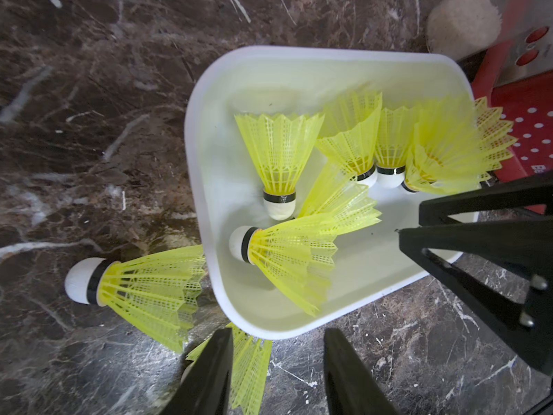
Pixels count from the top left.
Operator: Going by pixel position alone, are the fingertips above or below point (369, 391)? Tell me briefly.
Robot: The fingertips appear above point (369, 391) in the image.
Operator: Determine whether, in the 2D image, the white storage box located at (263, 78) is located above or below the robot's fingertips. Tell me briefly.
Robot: The white storage box located at (263, 78) appears above the robot's fingertips in the 2D image.
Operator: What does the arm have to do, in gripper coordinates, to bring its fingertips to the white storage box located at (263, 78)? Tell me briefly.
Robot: You'd move 0.3 inches left, 3.5 inches up and 4.0 inches forward.
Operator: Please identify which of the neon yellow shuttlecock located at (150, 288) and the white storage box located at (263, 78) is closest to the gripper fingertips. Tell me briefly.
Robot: The neon yellow shuttlecock is nearer.
